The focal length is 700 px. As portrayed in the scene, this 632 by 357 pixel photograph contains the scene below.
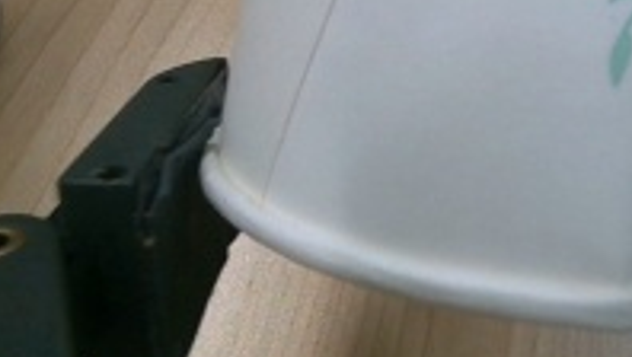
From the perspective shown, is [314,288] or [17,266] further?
[314,288]

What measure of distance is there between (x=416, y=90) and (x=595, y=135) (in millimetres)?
17

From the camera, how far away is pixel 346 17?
65 mm

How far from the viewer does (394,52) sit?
6.4 centimetres

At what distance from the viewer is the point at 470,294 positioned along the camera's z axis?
66mm

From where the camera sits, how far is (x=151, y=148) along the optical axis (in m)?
0.080

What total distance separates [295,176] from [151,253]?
1.9 cm

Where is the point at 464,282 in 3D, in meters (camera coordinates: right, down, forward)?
(0.014, 0.010, 0.066)

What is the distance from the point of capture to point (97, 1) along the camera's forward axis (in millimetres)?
197

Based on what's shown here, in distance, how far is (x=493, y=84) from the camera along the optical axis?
0.062 metres

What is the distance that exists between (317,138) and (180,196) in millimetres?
21

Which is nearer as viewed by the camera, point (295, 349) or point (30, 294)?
point (30, 294)

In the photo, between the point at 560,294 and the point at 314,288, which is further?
the point at 314,288

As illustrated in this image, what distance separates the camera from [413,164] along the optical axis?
6.5cm

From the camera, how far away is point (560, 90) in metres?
0.061

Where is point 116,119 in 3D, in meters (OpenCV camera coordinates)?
(-0.024, -0.007, 0.088)

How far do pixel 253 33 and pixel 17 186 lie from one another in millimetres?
113

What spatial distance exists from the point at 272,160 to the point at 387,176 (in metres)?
0.013

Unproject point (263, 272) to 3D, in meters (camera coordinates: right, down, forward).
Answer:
(-0.011, 0.020, 0.156)

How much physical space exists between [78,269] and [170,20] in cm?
12.6

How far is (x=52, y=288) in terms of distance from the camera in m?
0.069
